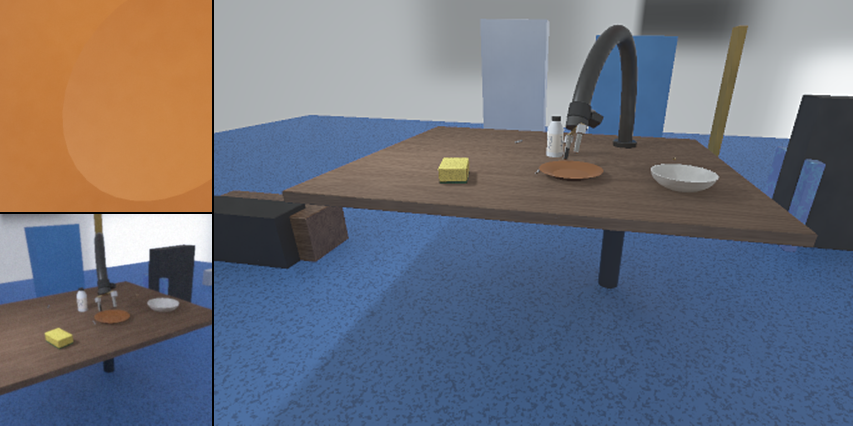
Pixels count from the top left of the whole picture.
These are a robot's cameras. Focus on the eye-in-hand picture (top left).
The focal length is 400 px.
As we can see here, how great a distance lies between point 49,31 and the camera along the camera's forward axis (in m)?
0.12

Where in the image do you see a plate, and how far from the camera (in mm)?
[160,75], 152 mm

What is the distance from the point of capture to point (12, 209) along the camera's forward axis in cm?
14.1

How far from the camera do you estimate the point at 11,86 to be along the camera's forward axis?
4.82 inches

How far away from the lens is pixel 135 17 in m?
0.14

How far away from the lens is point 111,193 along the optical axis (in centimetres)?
17.1

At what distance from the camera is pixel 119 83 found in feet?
0.48
